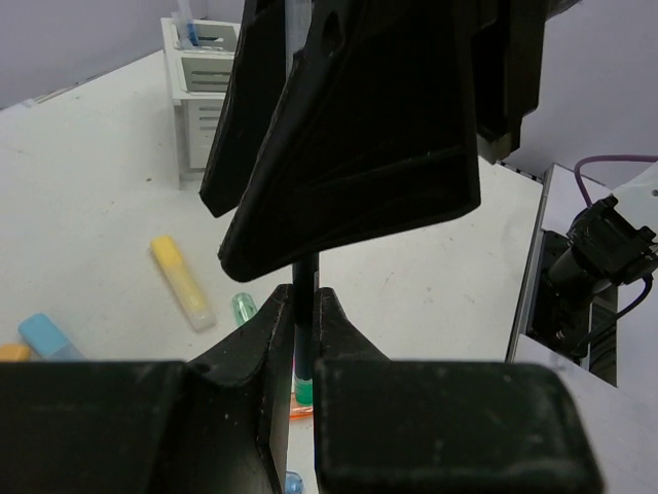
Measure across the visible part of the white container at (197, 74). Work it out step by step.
Physical size ≈ 20.6 cm
Edge pixels: (200, 21), (200, 175)
Size in pixels = 175 − 21 = 154 px
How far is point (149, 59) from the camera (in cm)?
69.4
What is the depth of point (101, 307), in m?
0.40
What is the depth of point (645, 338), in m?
0.52
